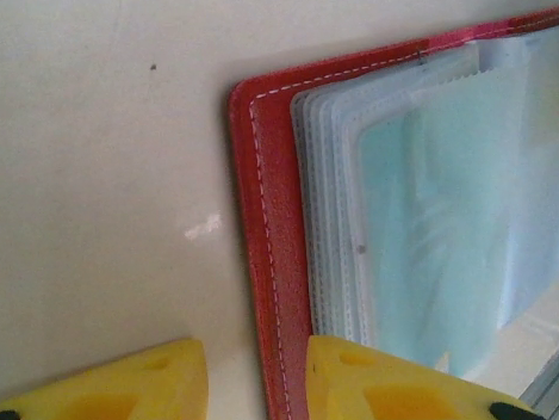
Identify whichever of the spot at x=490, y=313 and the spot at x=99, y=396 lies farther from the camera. The spot at x=490, y=313
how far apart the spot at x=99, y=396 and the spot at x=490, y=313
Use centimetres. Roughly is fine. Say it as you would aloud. Thirteen centimetres
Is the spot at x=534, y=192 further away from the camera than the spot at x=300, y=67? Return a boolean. True
